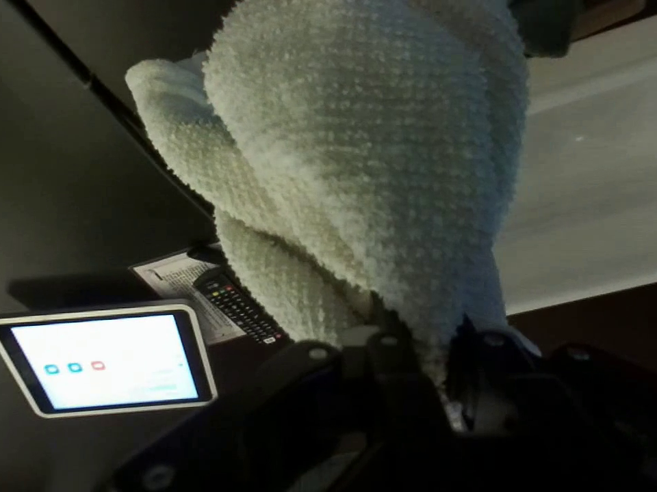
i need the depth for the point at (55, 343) 66.5 cm.
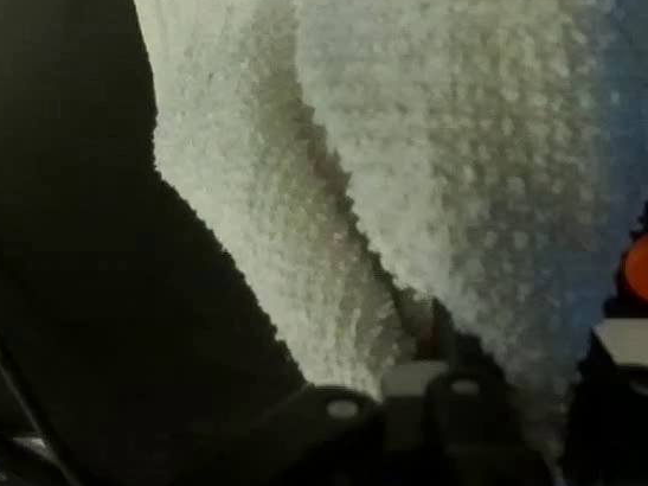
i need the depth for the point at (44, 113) 38.7 cm.
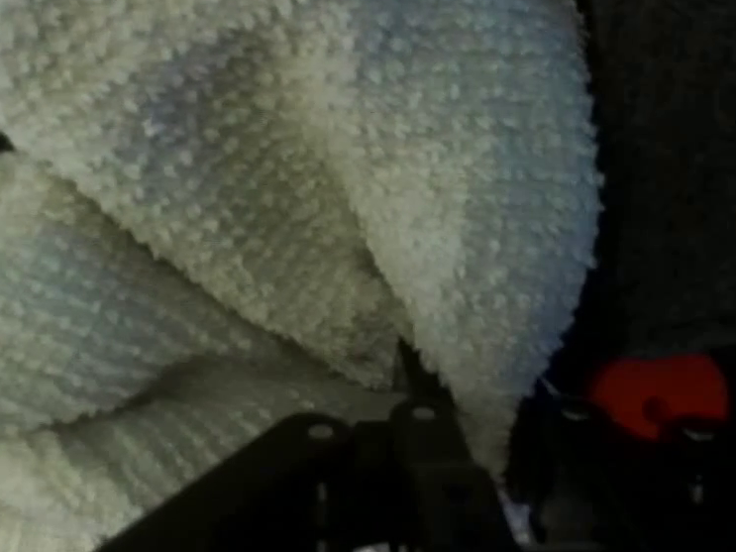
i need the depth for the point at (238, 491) 10.3 cm.
